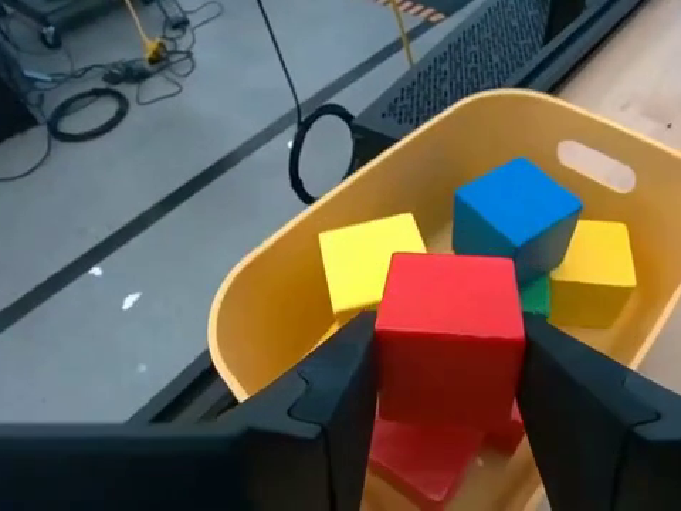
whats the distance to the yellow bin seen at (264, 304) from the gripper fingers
2.4 inches

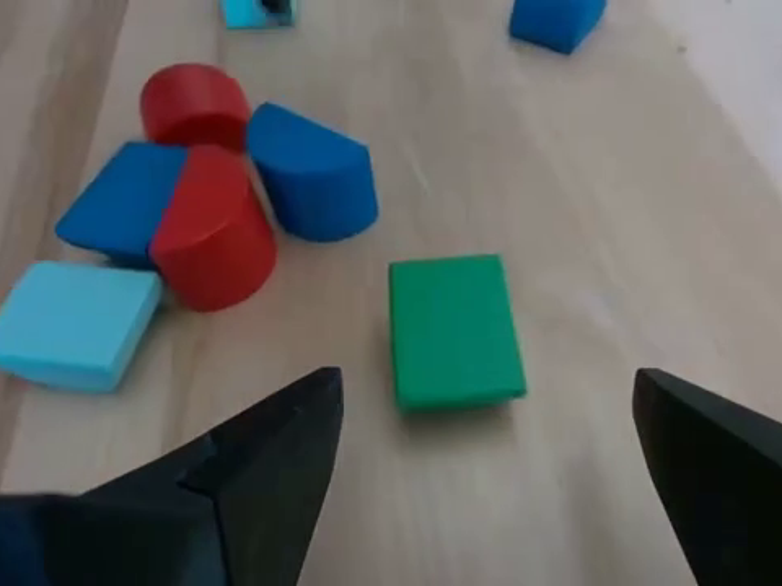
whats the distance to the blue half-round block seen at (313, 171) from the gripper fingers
2.9 inches

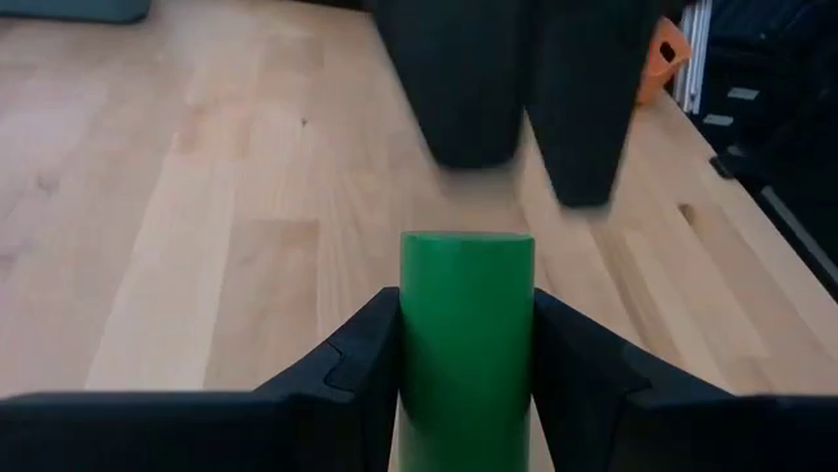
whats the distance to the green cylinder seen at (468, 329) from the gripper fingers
1.2 inches

